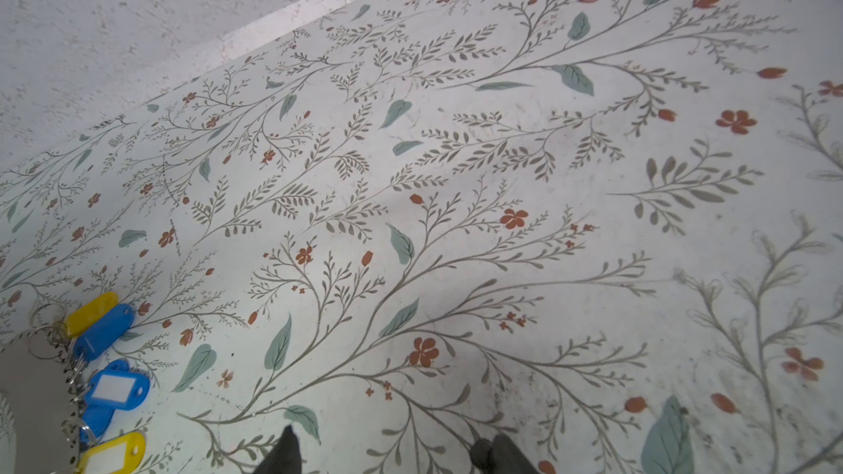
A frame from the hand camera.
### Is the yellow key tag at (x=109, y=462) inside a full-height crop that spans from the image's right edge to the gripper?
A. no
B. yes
A

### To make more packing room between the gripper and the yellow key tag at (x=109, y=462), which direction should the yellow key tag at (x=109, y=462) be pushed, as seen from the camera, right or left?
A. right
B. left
B

